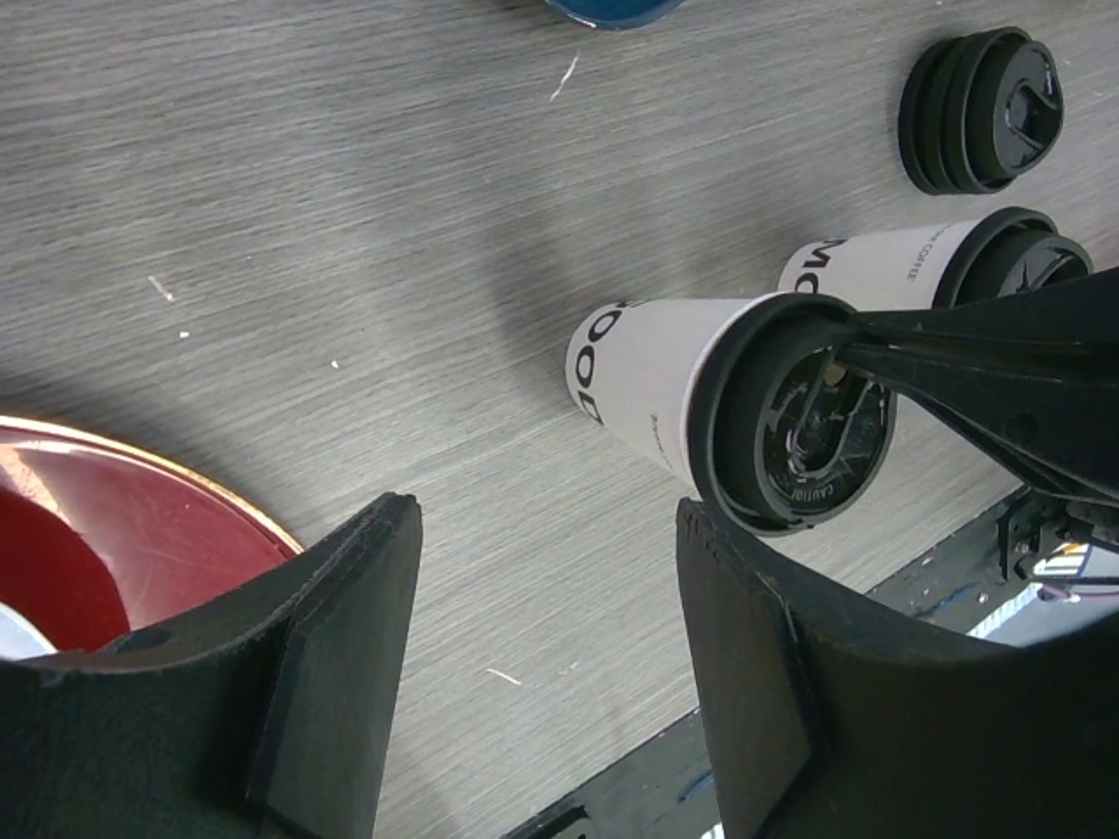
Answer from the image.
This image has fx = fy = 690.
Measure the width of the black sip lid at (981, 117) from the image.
3.7 inches.
